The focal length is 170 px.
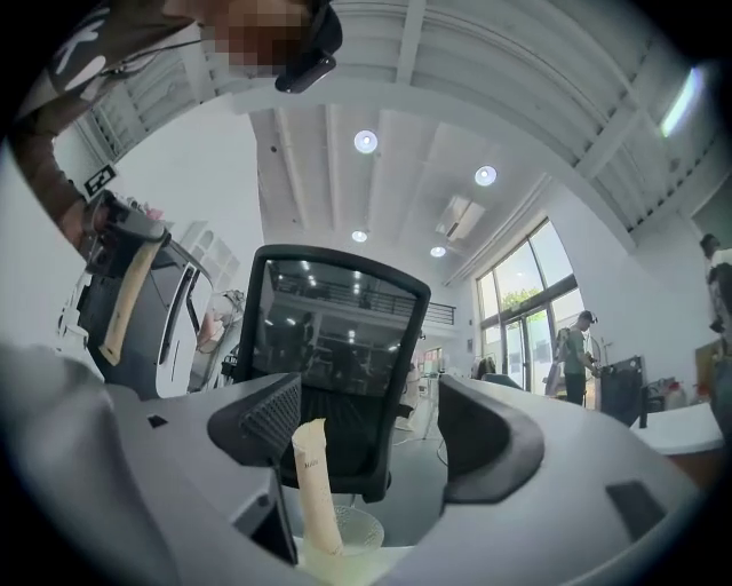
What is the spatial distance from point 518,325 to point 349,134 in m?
6.769

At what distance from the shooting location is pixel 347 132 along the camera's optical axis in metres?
3.726

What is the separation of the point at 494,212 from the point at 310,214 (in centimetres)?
661.2

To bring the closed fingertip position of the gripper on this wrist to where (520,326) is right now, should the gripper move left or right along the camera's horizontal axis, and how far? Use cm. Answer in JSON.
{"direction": "right", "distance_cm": 384.4}

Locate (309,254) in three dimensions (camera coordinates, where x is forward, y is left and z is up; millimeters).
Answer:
(396, 138, 88)

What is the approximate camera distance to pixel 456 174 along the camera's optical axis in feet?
12.532

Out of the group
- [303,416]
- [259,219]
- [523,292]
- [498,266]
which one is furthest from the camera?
[498,266]

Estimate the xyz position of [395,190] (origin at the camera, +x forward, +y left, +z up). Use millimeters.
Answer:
(4940, -876, 3162)

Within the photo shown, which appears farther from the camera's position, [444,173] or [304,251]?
[444,173]

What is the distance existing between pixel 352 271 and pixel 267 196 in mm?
7506

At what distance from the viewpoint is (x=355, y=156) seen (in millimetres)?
4347

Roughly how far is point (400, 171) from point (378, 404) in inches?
217.49

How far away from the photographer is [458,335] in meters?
5.784

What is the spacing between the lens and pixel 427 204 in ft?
16.343

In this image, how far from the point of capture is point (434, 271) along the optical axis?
6914 millimetres

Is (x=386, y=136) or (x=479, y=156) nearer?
(x=479, y=156)

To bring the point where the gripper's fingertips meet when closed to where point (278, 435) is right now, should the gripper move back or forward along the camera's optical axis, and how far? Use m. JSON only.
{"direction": "back", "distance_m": 0.049}

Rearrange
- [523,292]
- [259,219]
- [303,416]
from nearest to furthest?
[303,416] < [259,219] < [523,292]

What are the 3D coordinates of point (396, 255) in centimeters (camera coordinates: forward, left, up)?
(697.9, -119.9, 146.5)

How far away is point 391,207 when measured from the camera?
5.512 meters

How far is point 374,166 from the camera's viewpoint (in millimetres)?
4340

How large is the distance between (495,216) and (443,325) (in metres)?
4.026

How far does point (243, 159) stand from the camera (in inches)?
79.48

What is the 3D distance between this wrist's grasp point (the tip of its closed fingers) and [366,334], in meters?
0.322

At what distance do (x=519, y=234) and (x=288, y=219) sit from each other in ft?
26.872

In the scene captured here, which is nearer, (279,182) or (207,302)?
(207,302)

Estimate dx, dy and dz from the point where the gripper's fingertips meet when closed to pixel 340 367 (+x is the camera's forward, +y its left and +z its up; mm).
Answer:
(308, 61, -141)
